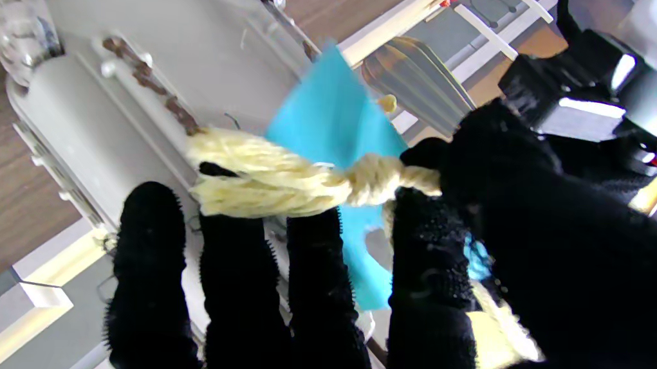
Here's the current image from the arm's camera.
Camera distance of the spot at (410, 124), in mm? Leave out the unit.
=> 570
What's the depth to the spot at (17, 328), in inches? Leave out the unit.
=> 15.1
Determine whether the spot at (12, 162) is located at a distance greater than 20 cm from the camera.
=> yes
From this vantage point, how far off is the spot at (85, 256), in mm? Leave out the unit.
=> 423
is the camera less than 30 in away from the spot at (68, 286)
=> yes
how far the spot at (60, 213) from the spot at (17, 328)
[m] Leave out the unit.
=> 0.150
